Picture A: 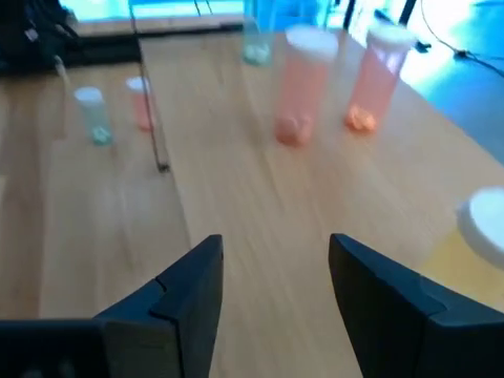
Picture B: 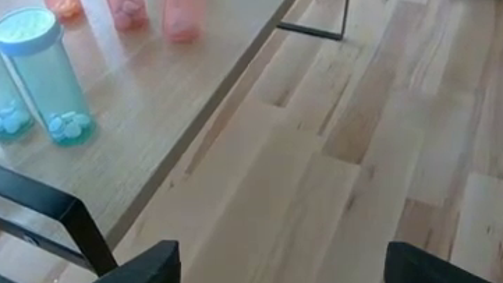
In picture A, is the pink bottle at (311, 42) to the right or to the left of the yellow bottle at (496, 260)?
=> left
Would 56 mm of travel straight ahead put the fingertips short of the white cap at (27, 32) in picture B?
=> yep
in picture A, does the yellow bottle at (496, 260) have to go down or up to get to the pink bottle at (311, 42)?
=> up
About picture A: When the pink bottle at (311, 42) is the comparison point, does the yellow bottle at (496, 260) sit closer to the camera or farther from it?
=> closer
